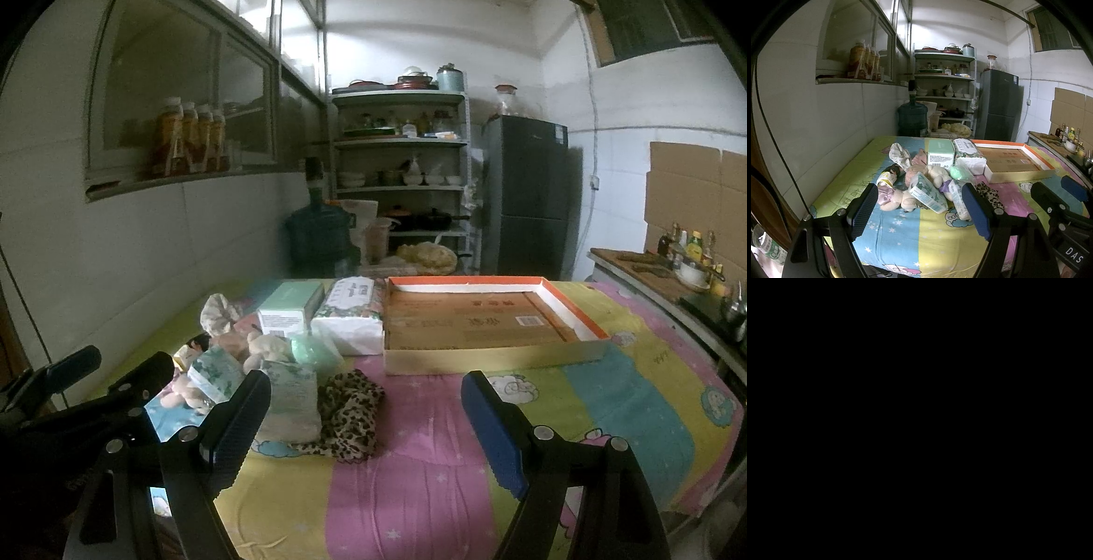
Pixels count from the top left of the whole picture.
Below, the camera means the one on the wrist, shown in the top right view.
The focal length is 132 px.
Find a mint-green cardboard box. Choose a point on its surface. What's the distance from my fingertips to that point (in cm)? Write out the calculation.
Where the fingertips would meet: pixel (920, 183), depth ≈ 13.1 cm
Mint-green cardboard box: pixel (940, 152), depth ≈ 32.4 cm
Forward = object depth - fingertip depth = 32.4 - 13.1 = 19.3 cm
Right of the fingertips ≈ 5.0 cm
Down from the fingertips ≈ -2.8 cm
Total distance = √(forward² + right² + down²) = √(19.3² + 5.0² + (-2.8)²) = 20.1 cm
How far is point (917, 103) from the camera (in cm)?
112.1
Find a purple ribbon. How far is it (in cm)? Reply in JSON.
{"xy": [945, 187], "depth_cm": 24.0}
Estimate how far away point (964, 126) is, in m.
1.38
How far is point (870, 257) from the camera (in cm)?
14.0
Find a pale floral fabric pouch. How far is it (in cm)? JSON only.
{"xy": [899, 155], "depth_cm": 33.7}
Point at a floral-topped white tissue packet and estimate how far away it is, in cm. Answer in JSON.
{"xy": [969, 155], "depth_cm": 32.2}
